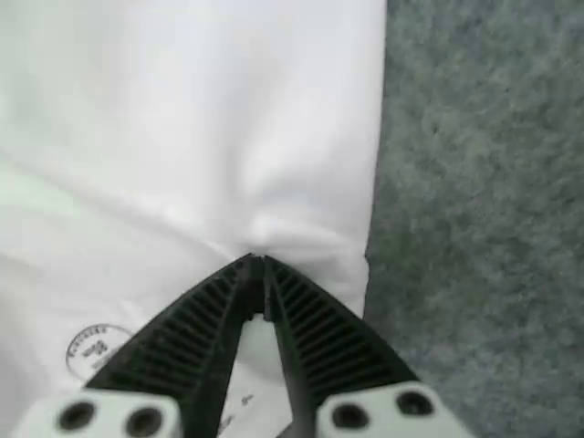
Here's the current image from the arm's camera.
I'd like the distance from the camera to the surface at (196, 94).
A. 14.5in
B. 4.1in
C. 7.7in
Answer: B.
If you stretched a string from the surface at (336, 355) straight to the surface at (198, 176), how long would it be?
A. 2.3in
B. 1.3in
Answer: A.
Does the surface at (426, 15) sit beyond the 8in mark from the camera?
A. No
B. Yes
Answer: A.
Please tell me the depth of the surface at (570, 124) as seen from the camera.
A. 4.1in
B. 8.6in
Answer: A.
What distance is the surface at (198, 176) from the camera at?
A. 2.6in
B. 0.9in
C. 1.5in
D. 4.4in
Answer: D.
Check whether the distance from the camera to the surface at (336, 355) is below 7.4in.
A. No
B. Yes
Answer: B.
